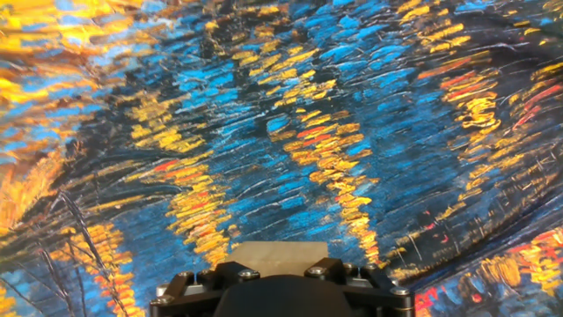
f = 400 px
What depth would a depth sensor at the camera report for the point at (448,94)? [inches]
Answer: 14.0 in
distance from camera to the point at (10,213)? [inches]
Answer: 15.7 in
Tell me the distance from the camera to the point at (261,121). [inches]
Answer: 14.6 in
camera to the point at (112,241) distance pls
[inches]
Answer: 15.5 in
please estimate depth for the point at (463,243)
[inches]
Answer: 14.4 in
